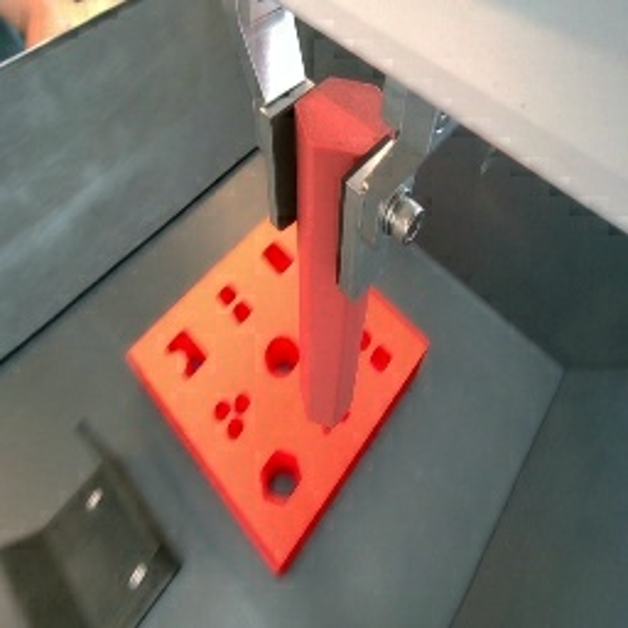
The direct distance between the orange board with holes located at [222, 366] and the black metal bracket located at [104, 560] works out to 0.17 metres.
